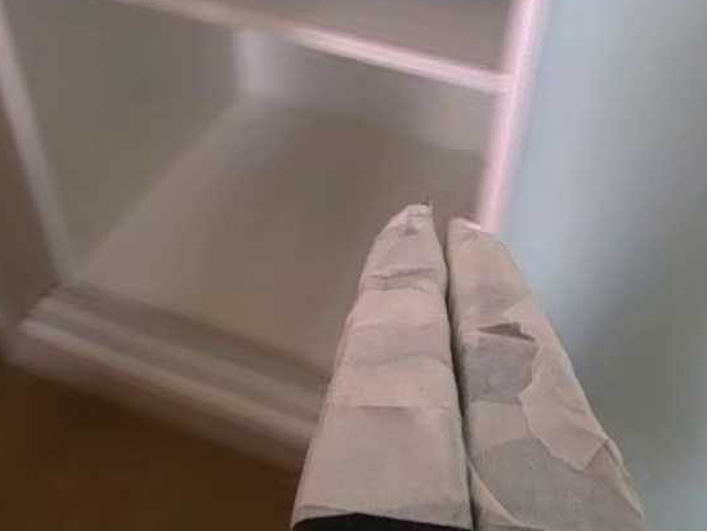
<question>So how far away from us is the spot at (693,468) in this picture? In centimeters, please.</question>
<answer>Approximately 82.9 cm.</answer>
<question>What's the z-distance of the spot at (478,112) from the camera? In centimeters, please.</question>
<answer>Approximately 131.0 cm.</answer>
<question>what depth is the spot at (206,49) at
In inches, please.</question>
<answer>Approximately 51.0 in.</answer>
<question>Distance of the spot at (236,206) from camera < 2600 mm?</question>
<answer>Yes.</answer>
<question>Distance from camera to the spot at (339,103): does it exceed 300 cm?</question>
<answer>No.</answer>
